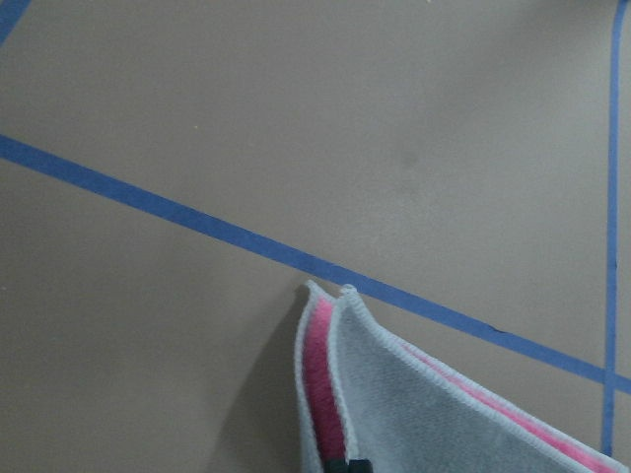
Input: Is the camera more than 20 inches away from pixel [251, 457]?
A: Yes
B: No
Output: B
Input: Is the camera more than 6 inches away from pixel [500, 240]?
A: Yes
B: No
Output: A
Input: Is the camera more than 3.9 inches away from pixel [63, 83]?
A: No
B: Yes
Output: B
Input: Is the camera more than 20 inches away from pixel [483, 274]?
A: No
B: Yes
Output: A
Input: Is the camera more than 3.9 inches away from pixel [391, 456]?
A: No
B: Yes
Output: B
